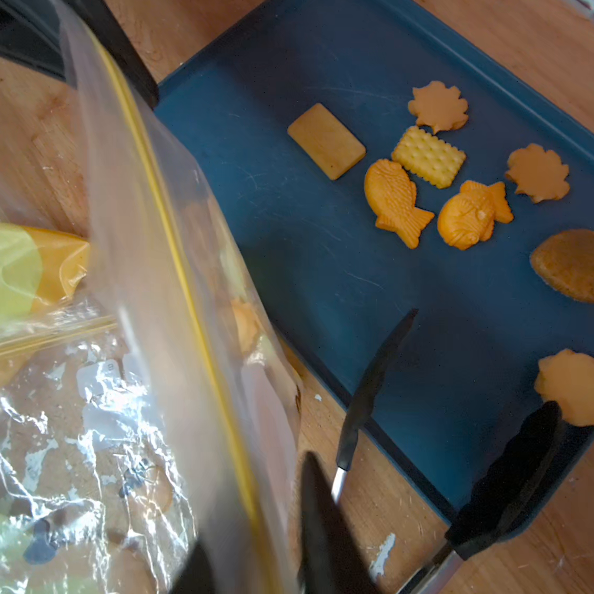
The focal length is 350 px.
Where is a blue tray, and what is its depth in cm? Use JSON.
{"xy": [339, 43], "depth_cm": 31.1}
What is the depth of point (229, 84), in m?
0.304
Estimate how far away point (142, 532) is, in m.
0.217
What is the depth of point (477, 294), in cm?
24.8
